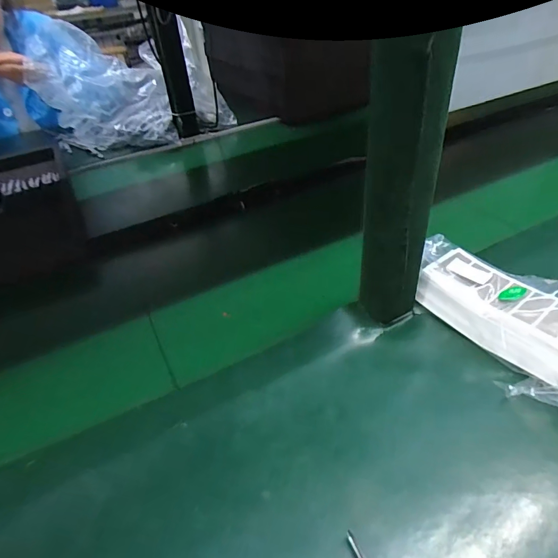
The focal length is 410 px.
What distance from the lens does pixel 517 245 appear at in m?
0.533

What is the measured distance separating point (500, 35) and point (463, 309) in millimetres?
572

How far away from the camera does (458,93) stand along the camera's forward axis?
2.408 ft

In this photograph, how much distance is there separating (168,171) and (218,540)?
31.03 inches

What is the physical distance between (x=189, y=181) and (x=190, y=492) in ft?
2.461

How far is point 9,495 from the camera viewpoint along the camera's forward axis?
334 millimetres

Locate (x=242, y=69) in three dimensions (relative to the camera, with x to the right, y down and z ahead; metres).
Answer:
(-0.090, -0.512, 0.996)

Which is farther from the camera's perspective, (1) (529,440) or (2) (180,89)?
(2) (180,89)

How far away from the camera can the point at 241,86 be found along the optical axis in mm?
1018

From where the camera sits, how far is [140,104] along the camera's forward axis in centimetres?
90.3

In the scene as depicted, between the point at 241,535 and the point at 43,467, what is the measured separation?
0.608ft

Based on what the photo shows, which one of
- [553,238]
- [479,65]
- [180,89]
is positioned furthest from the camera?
[180,89]

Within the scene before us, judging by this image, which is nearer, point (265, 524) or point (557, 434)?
point (265, 524)

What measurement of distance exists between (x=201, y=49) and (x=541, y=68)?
2.277ft

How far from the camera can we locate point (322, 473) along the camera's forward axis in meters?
0.330

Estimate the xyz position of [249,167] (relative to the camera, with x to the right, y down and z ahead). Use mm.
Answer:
(-61, -231, 842)

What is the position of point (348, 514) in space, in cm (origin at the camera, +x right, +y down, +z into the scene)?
(5.2, 17.7, 30.6)

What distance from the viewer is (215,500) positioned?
32.5 cm

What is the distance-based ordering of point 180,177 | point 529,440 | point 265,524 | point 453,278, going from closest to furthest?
point 265,524, point 529,440, point 453,278, point 180,177

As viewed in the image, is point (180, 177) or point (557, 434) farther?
point (180, 177)

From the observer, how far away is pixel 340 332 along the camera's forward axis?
1.439 ft

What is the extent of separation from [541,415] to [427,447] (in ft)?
0.347

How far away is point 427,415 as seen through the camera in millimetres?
367
